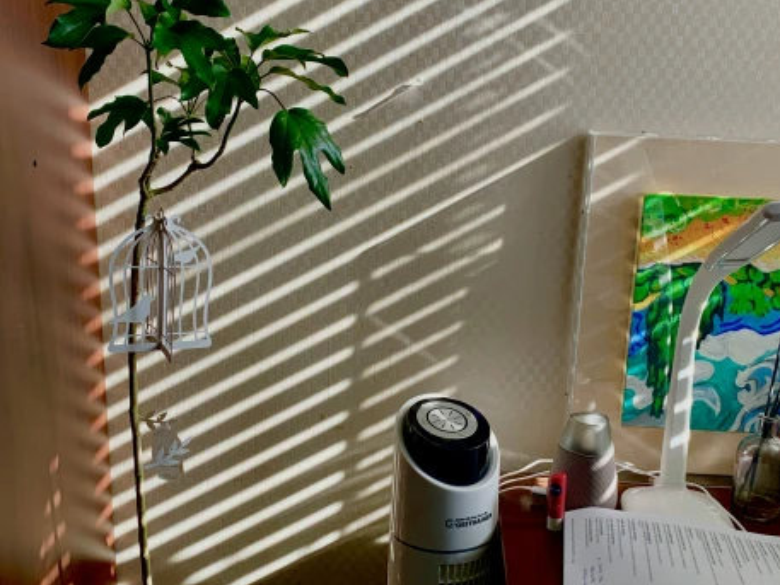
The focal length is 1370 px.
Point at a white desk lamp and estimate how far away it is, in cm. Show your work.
Pixel: (686, 360)
Edge pixels: (659, 514), (768, 203)
Apparent span = √((768 − 659)² + (514 − 203)²) = 330 px
True span ≈ 38.9 cm
Depth = focal length × true span ÷ apparent span = 1370 × 38.9 ÷ 330 = 161.5 cm
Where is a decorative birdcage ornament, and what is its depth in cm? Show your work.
Pixel: (159, 290)
Edge pixels: (154, 350), (162, 214)
Apparent span = √((162 − 154)² + (350 − 214)²) = 136 px
True span ≈ 15.2 cm
Depth = focal length × true span ÷ apparent span = 1370 × 15.2 ÷ 136 = 153.1 cm
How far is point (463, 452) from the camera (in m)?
1.431
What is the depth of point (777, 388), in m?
1.764
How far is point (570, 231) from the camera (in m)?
1.735
